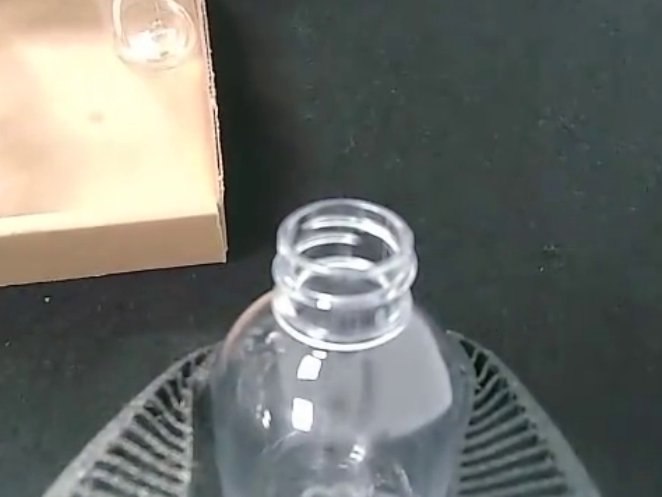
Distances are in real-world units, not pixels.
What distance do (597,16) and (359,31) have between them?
0.12 meters

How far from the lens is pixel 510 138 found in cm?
29.5

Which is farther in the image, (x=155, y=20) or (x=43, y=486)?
(x=155, y=20)

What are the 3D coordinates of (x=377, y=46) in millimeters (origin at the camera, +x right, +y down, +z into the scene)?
(23, -97, 311)

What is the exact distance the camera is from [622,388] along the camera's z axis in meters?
0.25

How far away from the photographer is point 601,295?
0.27m

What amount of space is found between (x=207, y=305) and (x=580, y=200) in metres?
0.17

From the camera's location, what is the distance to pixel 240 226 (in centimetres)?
27.2

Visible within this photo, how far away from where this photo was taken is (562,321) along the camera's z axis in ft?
0.86

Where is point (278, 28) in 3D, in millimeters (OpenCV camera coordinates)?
(-25, -106, 312)

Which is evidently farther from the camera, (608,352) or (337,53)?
(337,53)

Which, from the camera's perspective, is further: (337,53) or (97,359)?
(337,53)

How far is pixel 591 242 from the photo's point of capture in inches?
10.89

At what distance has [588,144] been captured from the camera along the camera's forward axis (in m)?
0.29

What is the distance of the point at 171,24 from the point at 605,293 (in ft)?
0.76

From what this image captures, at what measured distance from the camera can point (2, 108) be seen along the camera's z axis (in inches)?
11.24

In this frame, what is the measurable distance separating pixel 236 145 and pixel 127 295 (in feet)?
0.27
